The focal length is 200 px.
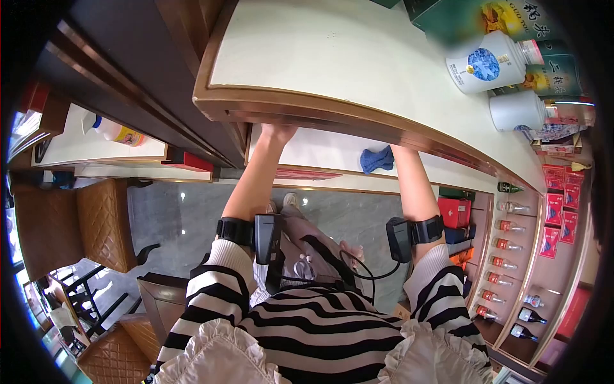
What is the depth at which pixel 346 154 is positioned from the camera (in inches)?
21.82

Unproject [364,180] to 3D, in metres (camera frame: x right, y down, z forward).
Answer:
(0.337, -0.084, 1.115)

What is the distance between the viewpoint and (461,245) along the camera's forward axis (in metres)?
1.13

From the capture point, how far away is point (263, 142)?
1.074 ft

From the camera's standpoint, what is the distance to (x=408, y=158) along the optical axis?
256 millimetres

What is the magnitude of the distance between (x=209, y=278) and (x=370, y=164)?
493mm

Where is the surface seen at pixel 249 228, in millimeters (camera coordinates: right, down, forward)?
(-80, 47, 263)

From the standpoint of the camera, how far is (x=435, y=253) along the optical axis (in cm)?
23.4

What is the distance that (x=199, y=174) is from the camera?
905 mm

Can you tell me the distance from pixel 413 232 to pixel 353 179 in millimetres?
847

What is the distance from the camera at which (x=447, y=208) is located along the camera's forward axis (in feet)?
3.95

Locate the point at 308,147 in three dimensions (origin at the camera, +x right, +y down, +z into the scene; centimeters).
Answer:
(0.5, -13.1, 53.3)

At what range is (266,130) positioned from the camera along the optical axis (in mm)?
334

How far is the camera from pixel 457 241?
109.4 cm
